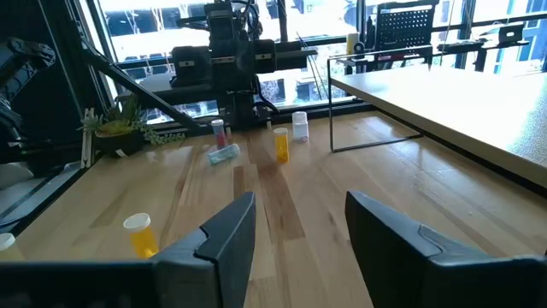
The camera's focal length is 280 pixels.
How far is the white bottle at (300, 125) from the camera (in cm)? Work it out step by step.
Actual size ~ 6.5 cm
Edge pixels: (300, 111), (300, 140)
Apparent size = 140 - 111 = 29 px
Depth = focal length * actual size / apparent size = 280 * 6.5 / 29 = 62.8 cm
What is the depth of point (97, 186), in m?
0.514
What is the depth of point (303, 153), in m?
0.559
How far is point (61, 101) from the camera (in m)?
0.752
